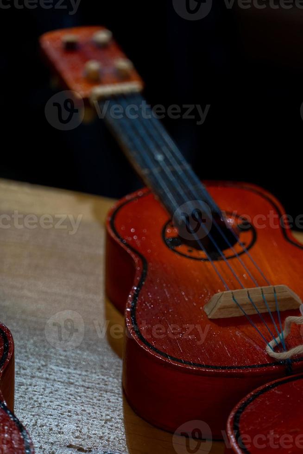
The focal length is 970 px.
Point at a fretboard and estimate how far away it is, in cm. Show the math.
Position in the image: (153, 152)
Endpoints: (111, 98), (216, 212)
Span in the image = sqrt((216 - 111)^2 + (212 - 98)^2) = 155 px
Actual span: about 11.6 cm
Depth = focal length * actual span / span in the image = 970 * 11.6 / 155 = 72.6 cm
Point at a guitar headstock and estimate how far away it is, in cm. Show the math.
Position in the image: (90, 62)
Endpoints: (41, 36), (141, 90)
Span in the image = sqrt((141 - 41)^2 + (90 - 36)^2) = 114 px
Actual span: about 9.4 cm
Depth = focal length * actual span / span in the image = 970 * 9.4 / 114 = 80.0 cm
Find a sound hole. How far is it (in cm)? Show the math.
Position in the image: (208, 245)
Endpoints: (166, 244), (255, 236)
Span in the image = sqrt((255 - 166)^2 + (244 - 236)^2) = 89 px
Actual span: about 6.2 cm
Depth = focal length * actual span / span in the image = 970 * 6.2 / 89 = 67.6 cm
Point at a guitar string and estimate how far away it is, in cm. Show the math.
Position in the image: (214, 221)
Endpoints: (135, 97), (285, 349)
Span in the image = sqrt((285 - 135)^2 + (349 - 97)^2) = 293 px
Actual span: about 22.1 cm
Depth = focal length * actual span / span in the image = 970 * 22.1 / 293 = 73.2 cm
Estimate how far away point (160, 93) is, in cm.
105.0
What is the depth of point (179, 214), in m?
0.679
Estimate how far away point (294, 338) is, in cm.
58.5
